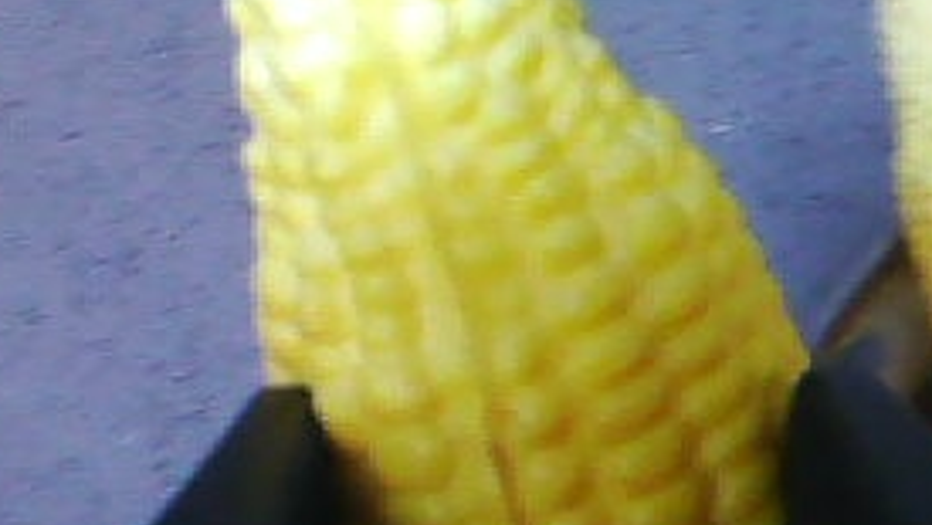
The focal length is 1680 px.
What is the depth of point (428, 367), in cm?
10.9
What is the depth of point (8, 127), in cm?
49.1
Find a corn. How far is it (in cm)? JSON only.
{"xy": [520, 296], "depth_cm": 10.8}
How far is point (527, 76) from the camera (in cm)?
11.0
